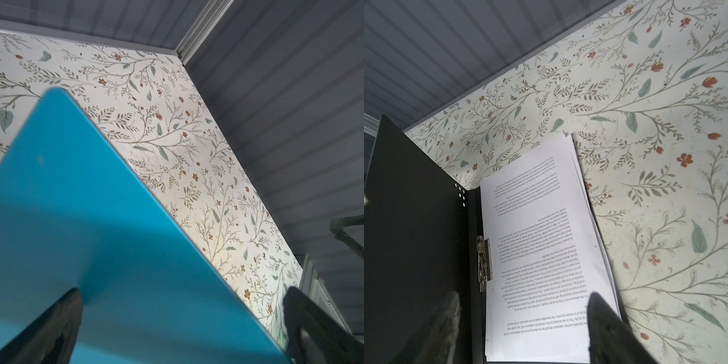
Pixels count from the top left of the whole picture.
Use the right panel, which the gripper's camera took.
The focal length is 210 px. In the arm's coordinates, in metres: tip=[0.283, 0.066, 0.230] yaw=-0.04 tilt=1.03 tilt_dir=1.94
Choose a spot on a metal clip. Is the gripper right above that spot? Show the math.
Metal clip: pixel (483, 261)
Going straight down, the gripper lands at: (620, 294)
Gap right in the image ≈ -0.230 m
Gap up in the image ≈ 0.051 m
Image right, in the arm's axes = (cos(yaw), sin(yaw)) = (cos(-0.04), sin(-0.04)) = (0.999, -0.040)
Image up, in the arm's axes = (-sin(yaw), cos(yaw)) = (0.040, 0.999)
Move = gap right × image right + gap up × image up = -0.230 × (0.999, -0.040) + 0.051 × (0.040, 0.999) = (-0.228, 0.060) m
New position = tip + move = (0.283, 0.066) + (-0.228, 0.060) = (0.055, 0.126) m
Distance to move = √((-0.228)² + 0.060²) = 0.236 m
Lined up (within 0.02 m)? 0.236 ≥ 0.02, so no
